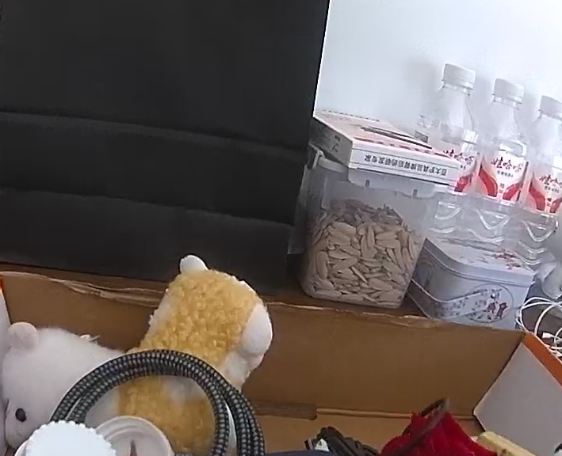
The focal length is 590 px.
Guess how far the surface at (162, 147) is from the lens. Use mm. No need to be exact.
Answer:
Approximately 460 millimeters
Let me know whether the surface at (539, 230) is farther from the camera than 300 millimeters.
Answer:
Yes
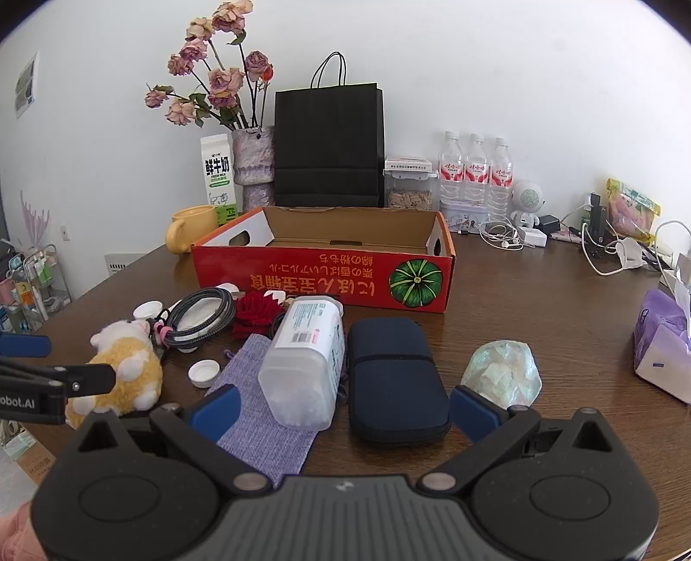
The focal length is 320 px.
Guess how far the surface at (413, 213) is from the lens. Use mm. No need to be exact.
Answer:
Approximately 524 millimeters
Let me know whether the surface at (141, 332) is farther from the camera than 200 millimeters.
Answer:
Yes
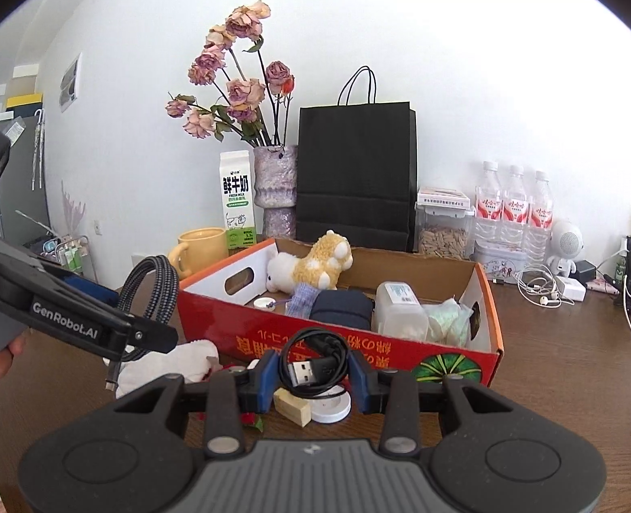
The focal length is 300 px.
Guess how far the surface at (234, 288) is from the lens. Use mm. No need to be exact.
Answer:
Approximately 413 millimeters
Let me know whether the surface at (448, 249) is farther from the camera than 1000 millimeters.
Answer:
No
